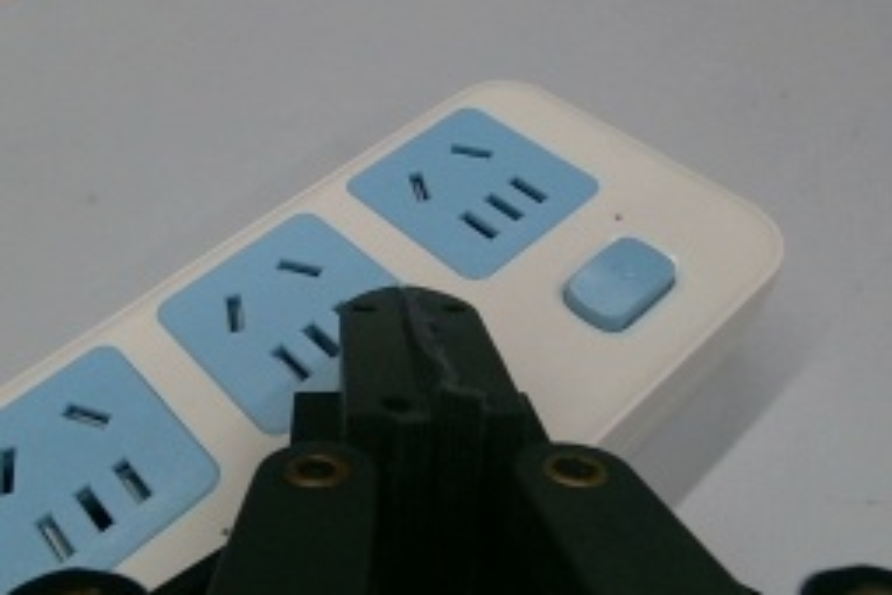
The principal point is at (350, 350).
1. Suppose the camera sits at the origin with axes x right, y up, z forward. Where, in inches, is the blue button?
[1.7, 0.4, 4.8]
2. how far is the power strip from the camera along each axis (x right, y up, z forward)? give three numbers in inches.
[1.1, 1.0, 5.3]
